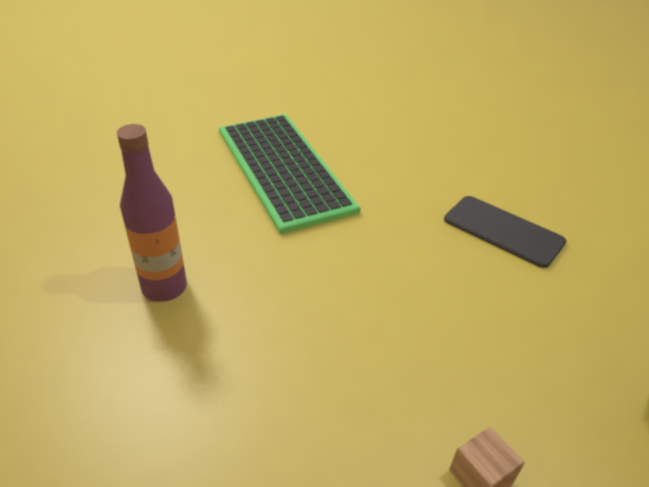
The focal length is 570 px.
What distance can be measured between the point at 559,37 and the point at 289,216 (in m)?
0.943

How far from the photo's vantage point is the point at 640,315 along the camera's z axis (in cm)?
74.1

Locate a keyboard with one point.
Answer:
[287, 174]

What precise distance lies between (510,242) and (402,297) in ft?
0.628

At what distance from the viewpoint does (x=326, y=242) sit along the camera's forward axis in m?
0.819

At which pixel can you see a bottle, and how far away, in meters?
(149, 220), 0.635 meters

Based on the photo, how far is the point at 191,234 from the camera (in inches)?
32.30

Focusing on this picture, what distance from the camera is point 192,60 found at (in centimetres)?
124.7

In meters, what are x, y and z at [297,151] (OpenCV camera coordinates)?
(-0.045, -0.154, 0.961)

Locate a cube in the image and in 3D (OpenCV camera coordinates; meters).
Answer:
(486,462), at (0.149, 0.201, 0.538)

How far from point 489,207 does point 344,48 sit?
0.620 metres

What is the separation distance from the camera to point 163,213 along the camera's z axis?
641mm

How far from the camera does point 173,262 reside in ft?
2.275

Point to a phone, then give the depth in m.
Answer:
(506, 231), 0.839 m

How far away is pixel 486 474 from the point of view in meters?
0.529

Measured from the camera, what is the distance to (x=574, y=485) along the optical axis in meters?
0.571

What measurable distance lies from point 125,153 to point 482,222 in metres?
0.514

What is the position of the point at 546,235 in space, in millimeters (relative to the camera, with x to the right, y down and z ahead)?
(315, -11, 836)
